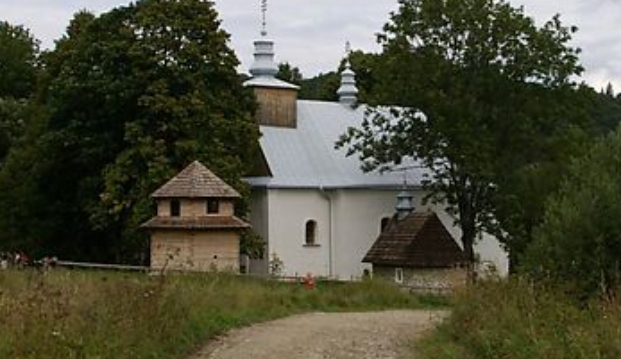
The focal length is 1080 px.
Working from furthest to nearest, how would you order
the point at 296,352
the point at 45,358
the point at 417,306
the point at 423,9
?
1. the point at 423,9
2. the point at 417,306
3. the point at 296,352
4. the point at 45,358

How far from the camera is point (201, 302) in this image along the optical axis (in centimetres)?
1899

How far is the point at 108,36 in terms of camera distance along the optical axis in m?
39.3

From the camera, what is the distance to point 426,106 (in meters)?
38.5

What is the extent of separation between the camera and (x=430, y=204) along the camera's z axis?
42.6m

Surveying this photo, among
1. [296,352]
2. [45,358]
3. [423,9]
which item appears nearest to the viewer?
[45,358]

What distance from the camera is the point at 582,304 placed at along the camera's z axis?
550 inches

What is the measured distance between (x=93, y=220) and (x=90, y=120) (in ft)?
12.3

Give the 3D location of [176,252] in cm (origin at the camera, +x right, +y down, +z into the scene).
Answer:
(-403, 220, 3251)

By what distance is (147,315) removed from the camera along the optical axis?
13832mm

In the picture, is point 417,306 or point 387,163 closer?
point 417,306

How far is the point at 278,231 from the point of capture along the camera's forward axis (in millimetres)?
42472

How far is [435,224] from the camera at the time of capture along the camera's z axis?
1570 inches

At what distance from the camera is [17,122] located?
55.8 meters

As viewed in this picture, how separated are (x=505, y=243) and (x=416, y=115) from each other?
18.8ft

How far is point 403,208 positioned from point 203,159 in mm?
9728

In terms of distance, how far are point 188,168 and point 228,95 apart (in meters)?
6.18

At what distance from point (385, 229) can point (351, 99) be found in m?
9.68

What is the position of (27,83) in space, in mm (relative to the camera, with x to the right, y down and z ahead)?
(-16597, -5675, 63409)

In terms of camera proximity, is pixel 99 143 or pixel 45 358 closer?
pixel 45 358

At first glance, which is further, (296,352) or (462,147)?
(462,147)

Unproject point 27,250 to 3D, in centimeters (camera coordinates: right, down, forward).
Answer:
(-1075, 272, 4118)

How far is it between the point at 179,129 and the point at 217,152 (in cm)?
152
